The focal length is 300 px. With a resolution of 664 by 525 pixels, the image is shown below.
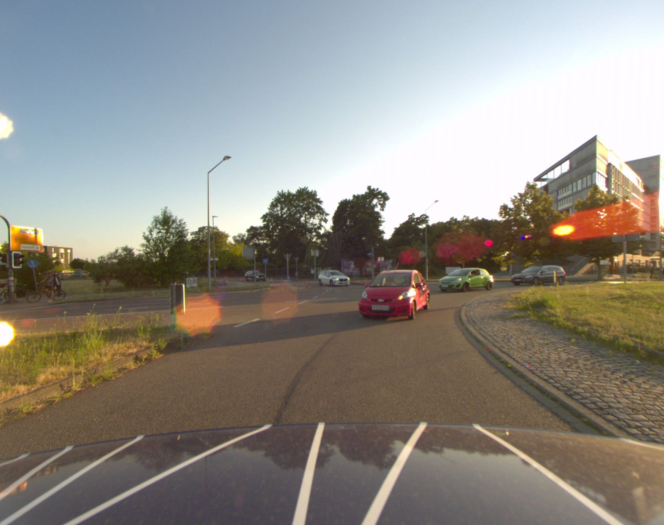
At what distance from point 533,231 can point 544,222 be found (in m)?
2.20

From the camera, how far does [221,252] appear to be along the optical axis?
7845 cm

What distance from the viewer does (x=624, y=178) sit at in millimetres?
81244

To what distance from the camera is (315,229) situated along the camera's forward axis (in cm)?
7101

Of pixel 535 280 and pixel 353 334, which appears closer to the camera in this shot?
pixel 353 334

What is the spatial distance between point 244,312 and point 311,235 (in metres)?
57.9

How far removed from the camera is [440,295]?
17292 mm

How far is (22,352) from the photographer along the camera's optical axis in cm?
549

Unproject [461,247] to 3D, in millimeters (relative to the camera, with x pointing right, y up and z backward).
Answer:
(17401, 2029, -41520)

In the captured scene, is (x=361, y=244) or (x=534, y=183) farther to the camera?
(x=361, y=244)

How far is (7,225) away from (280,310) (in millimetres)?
18246

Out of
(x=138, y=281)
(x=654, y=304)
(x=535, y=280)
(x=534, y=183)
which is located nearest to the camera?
(x=654, y=304)

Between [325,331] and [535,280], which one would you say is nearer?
[325,331]

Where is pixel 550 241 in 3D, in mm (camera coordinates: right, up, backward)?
(28060, 2702, -39985)

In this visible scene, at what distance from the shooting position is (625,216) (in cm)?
3923

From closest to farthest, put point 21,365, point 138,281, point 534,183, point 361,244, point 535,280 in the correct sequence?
point 21,365 → point 535,280 → point 138,281 → point 534,183 → point 361,244

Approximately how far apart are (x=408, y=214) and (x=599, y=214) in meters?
40.2

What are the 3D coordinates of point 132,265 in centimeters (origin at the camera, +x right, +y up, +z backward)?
(-1753, -32, -2580)

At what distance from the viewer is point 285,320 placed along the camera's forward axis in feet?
33.2

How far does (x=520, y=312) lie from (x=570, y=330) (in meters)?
3.01

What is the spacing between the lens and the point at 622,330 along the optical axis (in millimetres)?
6422

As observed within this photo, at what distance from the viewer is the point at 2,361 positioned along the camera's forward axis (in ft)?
15.6

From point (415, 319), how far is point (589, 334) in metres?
3.92
